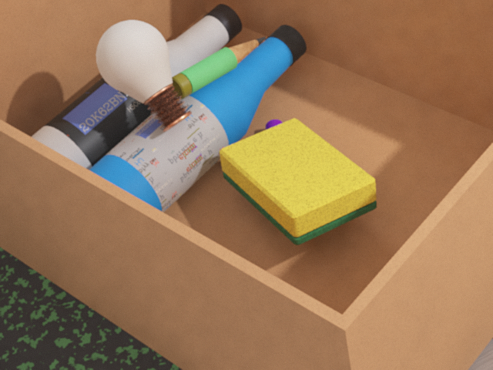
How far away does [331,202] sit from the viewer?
69.7 centimetres

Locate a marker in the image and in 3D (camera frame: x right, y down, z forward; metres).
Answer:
(212, 68), at (-0.026, -0.087, 0.778)

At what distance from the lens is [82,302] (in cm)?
74.7

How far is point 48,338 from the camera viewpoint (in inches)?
28.74

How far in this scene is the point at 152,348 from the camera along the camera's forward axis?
70.8cm

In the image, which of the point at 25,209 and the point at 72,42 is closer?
the point at 25,209

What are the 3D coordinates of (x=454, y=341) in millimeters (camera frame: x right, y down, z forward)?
(124, 93, 619)

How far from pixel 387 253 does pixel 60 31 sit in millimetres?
311

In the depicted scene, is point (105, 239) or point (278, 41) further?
point (278, 41)

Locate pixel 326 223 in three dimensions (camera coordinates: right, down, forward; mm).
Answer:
(54, 26, 704)

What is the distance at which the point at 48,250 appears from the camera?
0.72 meters

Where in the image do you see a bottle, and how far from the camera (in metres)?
[203, 132], 0.771 metres

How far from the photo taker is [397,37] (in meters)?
0.80

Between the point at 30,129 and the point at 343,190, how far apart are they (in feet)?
0.92

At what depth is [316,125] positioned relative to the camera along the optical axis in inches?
32.57

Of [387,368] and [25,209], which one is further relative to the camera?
[25,209]

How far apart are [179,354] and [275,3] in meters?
0.33

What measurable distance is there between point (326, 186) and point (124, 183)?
14.3 cm

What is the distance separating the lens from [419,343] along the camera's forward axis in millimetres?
574
